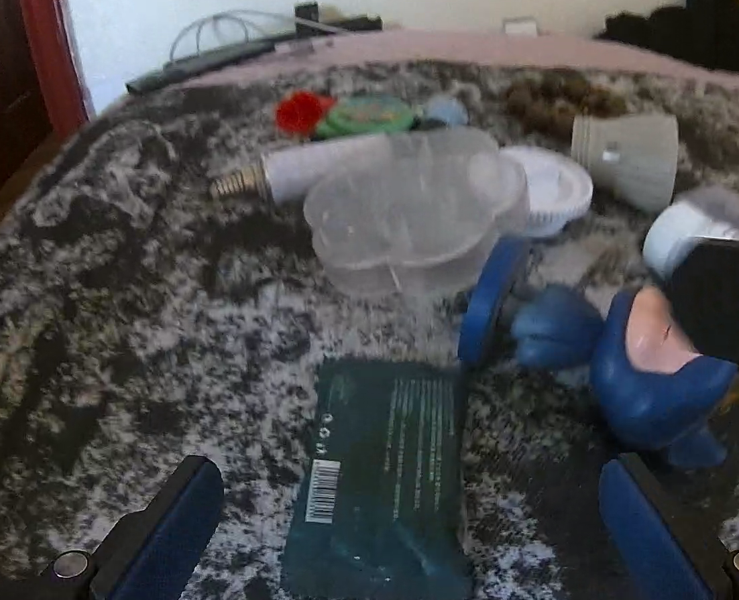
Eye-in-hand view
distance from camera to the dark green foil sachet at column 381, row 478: 5.1 inches.
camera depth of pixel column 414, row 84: 14.4 inches.
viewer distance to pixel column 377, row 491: 5.0 inches.
